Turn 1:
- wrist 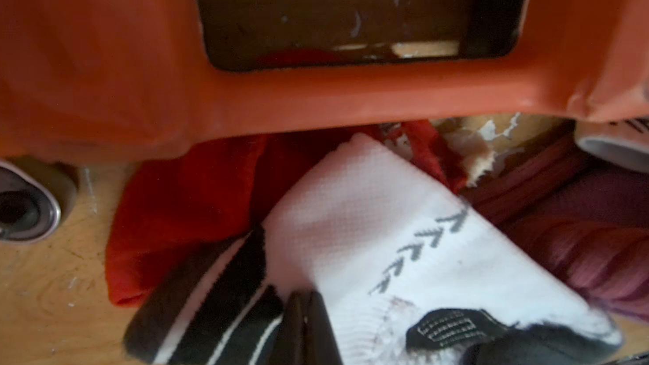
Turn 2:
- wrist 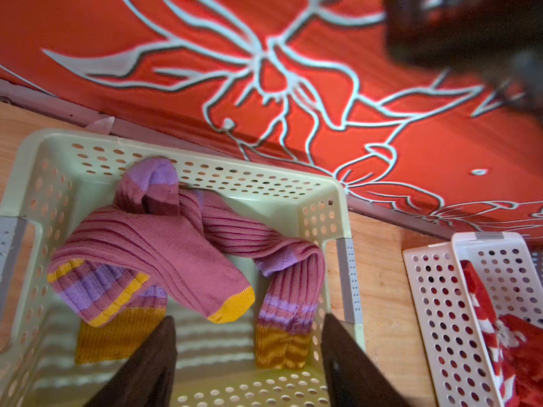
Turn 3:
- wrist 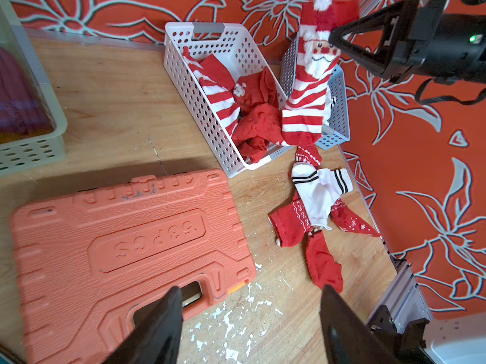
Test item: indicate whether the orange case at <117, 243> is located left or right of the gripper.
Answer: Left
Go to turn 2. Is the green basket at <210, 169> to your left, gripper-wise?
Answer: Yes
